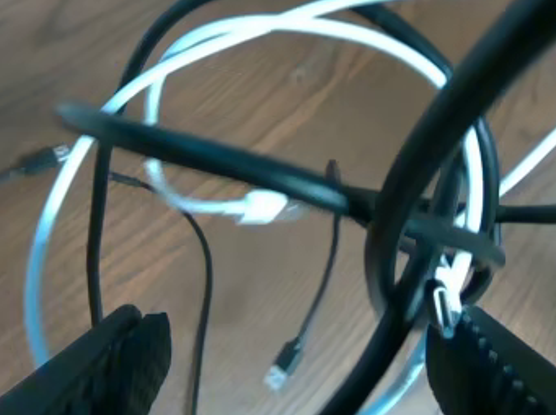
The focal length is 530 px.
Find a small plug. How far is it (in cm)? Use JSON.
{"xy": [291, 352], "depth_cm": 45.0}
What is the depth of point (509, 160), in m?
0.583
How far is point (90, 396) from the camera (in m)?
0.071
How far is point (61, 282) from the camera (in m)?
0.432
